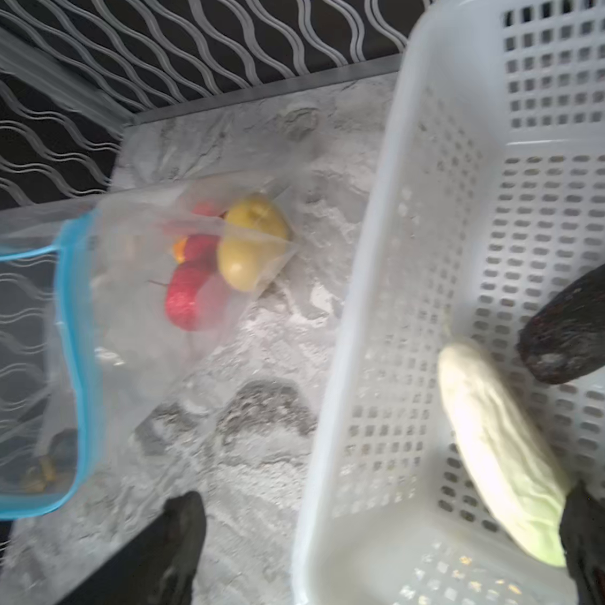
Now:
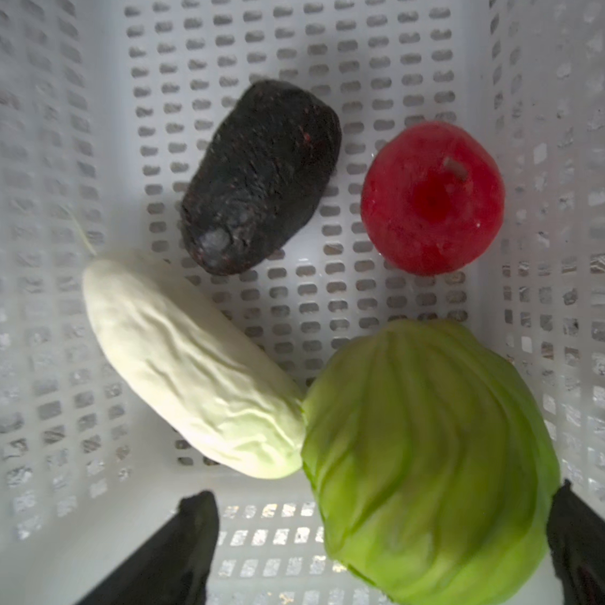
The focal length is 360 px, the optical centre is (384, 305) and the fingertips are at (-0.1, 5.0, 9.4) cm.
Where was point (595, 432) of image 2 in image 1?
out of view
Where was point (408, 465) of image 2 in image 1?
out of view
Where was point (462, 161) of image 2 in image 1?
out of view
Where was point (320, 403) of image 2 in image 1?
out of view
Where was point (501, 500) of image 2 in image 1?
out of view
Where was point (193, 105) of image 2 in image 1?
[534, 250]
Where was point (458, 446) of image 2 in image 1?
out of view
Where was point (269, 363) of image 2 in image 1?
[556, 461]
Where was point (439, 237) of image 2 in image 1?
out of view
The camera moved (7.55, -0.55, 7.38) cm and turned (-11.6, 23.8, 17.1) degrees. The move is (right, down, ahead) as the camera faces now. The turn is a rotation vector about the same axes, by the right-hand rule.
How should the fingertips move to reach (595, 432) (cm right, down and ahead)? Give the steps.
In image 1: out of view, so can't triangulate
Depth ≈ 12.3 cm
Right of the camera ≈ 7.2 cm
Down from the camera ≈ 4.1 cm
Offset = (right, down, depth) − fingertips = (7.2, 4.1, 12.3) − (-0.1, 5.0, 9.4) = (7.3, -0.9, 2.9) cm
Is that point where the fingertips would close? no
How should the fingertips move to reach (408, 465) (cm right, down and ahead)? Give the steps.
In image 1: out of view, so can't triangulate
Depth ≈ 9.9 cm
Right of the camera ≈ 0.7 cm
Down from the camera ≈ 4.1 cm
Offset = (right, down, depth) − fingertips = (0.7, 4.1, 9.9) − (-0.1, 5.0, 9.4) = (0.8, -0.9, 0.5) cm
Is that point where the fingertips would close? maybe
